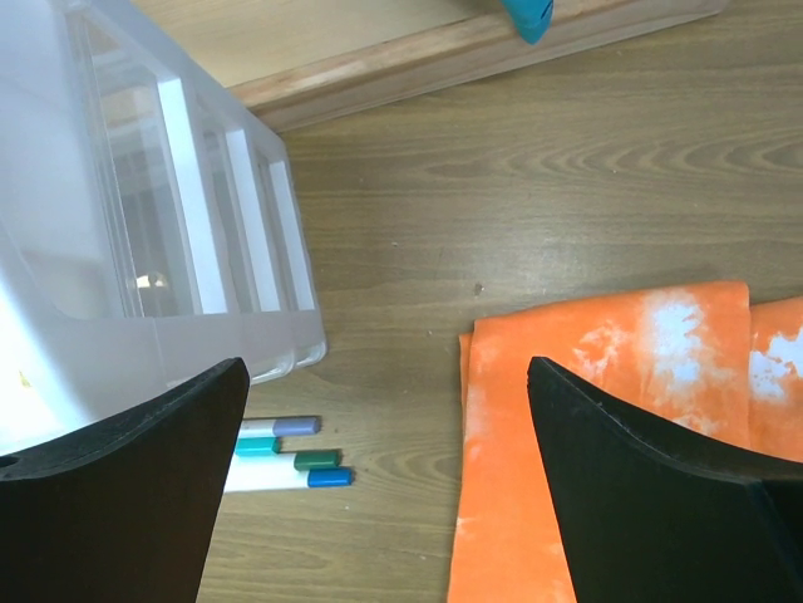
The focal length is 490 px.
How far must you still advance to be level with the marker located at (294,426)?
To be level with the marker located at (294,426), the gripper must still advance 0.080 metres.
Along the gripper's pointing direction, how far is the fingertip plane from the small blue-capped bottle located at (531,28)?
The forward distance from the fingertips along the gripper's pointing direction to the small blue-capped bottle located at (531,28) is 0.214 metres.
Camera view: the marker located at (294,426) left or right of the gripper?
To reach the marker located at (294,426), the hand has to go left.
Would a 0.04 metres advance of the TCP along its approach vector fall short of the orange cloth located at (668,351)? True or false?
True.
is the orange cloth located at (668,351) left of the jaws
True or false?
False.
does the tool need to go right to center on the small blue-capped bottle located at (531,28)
True or false?
True.
